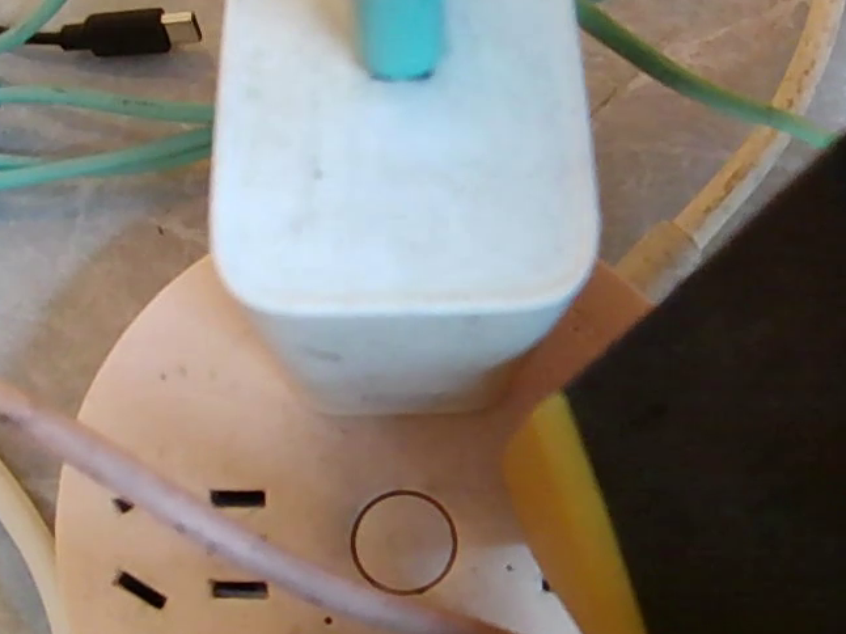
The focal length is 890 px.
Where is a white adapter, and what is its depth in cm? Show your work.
Position in the image: (404, 233)
Opposite edges: (216, 118), (587, 114)
Size in the image = sqrt((587 - 216)**2 + (118 - 114)**2) = 371 px
Physical size ~ 2.9 cm
Depth = focal length * physical size / size in the image = 890 * 2.9 / 371 = 7.0 cm
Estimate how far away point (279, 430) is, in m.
0.115
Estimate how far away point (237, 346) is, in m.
0.114
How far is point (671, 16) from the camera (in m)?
0.170
